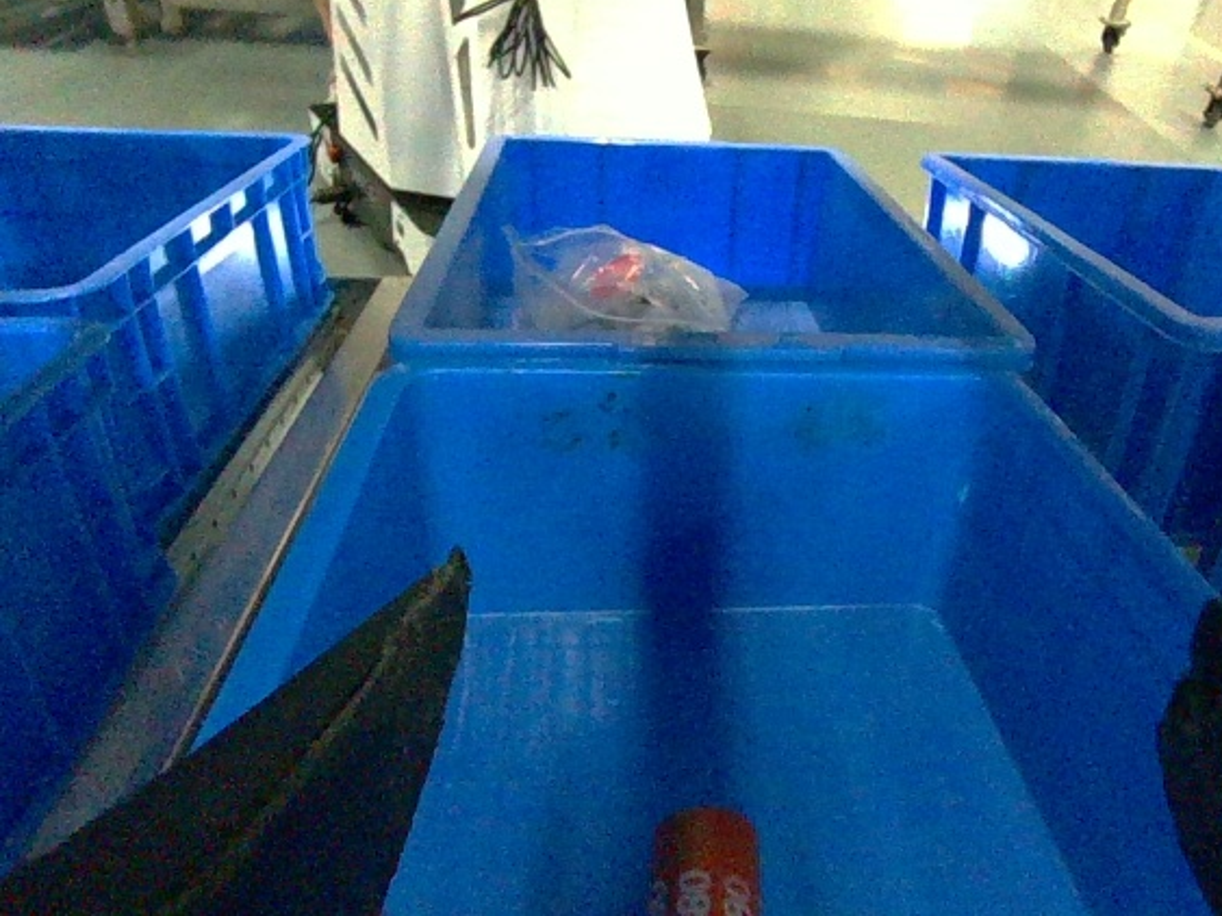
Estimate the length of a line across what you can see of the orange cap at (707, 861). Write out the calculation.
Actual span ≈ 4.1 cm
Edges: (652, 861), (758, 861)
Span in the image = 758 − 652 = 106 px
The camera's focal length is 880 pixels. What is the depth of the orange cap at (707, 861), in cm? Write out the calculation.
Depth = focal length × actual span / span in the image = 880 × 4.1 / 106 = 34.0 cm
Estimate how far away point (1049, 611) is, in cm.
39.7
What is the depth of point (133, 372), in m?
0.515
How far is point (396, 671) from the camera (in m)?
0.081
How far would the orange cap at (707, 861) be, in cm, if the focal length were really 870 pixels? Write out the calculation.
Depth = focal length × actual span / span in the image = 870 × 4.1 / 106 = 33.7 cm
